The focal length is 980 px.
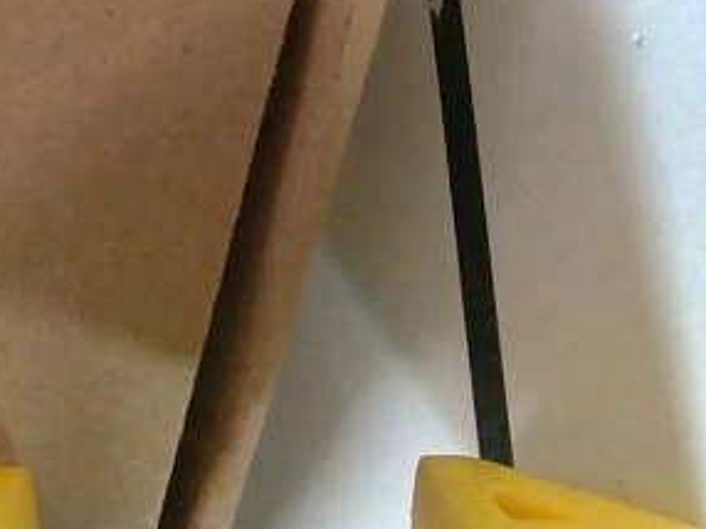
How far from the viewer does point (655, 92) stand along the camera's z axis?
0.294 ft

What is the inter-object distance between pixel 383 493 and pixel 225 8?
0.188 ft

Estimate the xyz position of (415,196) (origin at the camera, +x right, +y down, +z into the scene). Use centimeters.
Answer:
(0.7, -0.7, 10.7)

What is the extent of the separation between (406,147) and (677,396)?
3.7cm

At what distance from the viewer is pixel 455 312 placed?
10.5 cm

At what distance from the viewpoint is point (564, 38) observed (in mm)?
95

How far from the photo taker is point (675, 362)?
0.090 meters

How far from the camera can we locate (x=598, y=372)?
0.095 m

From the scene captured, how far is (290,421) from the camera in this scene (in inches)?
4.81

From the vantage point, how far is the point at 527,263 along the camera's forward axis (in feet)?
0.326

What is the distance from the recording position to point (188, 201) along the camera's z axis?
0.295 ft

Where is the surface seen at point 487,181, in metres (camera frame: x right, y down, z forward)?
(0.013, -0.009, 0.101)

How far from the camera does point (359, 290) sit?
0.114m

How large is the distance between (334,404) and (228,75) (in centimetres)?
4.6

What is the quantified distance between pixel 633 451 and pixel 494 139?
1.24 inches

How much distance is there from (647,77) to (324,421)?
0.054 m

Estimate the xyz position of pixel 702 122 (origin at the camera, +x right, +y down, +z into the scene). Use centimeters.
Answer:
(2.9, -1.2, 8.7)

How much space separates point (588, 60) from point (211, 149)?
36mm
